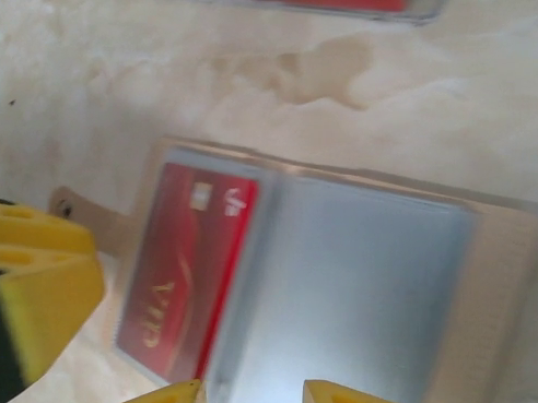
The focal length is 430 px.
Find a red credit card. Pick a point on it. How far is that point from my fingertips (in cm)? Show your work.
Where the fingertips would meet: at (255, 400), depth ≈ 9.3 cm
Red credit card: at (202, 206), depth ≈ 17.4 cm
Forward = object depth - fingertip depth = 17.4 - 9.3 = 8.1 cm
Right of the fingertips ≈ -2.1 cm
Down from the fingertips ≈ -4.8 cm
Total distance = √(forward² + right² + down²) = √(8.1² + (-2.1)² + (-4.8)²) = 9.6 cm
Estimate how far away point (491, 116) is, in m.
0.13
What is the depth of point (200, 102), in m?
0.20
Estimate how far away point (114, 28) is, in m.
0.24
